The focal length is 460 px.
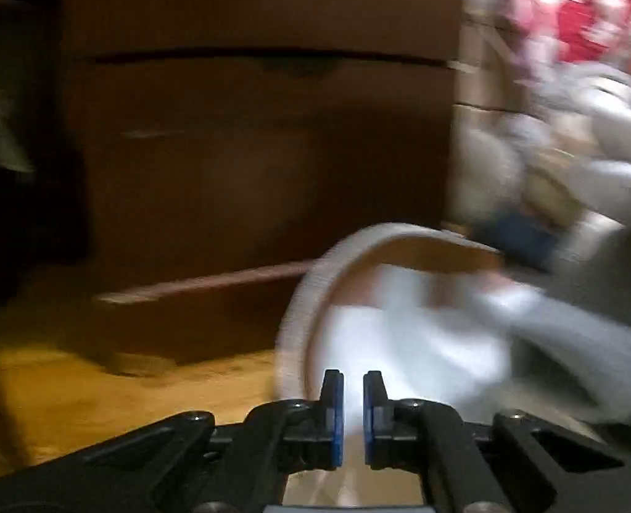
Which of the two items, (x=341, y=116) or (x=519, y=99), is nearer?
(x=341, y=116)

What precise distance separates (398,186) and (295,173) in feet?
0.34

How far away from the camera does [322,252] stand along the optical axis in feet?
1.38

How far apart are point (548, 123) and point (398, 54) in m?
0.32

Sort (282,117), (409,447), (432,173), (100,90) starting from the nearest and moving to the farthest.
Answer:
1. (409,447)
2. (100,90)
3. (282,117)
4. (432,173)

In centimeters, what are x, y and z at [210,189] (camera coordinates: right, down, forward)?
(-8.4, -5.3, 35.9)

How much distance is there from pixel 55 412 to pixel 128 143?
0.24 m

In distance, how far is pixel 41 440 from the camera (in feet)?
1.03

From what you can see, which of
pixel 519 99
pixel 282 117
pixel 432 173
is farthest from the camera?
pixel 519 99

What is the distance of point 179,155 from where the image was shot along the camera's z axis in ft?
1.11

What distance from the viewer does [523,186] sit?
21.14 inches

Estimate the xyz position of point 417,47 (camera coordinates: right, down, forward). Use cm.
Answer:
(9.0, -19.2, 38.5)

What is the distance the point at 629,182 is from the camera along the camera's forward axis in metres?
0.23

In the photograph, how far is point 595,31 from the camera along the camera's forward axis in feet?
2.00

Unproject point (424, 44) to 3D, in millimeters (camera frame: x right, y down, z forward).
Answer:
(98, -197, 387)

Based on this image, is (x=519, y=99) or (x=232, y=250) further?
(x=519, y=99)

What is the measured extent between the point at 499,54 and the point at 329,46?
464 millimetres

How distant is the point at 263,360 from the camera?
434 mm

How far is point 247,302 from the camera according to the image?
0.41m

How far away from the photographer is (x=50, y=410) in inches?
13.76

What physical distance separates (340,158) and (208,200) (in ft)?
0.39

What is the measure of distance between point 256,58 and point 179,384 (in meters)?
0.29
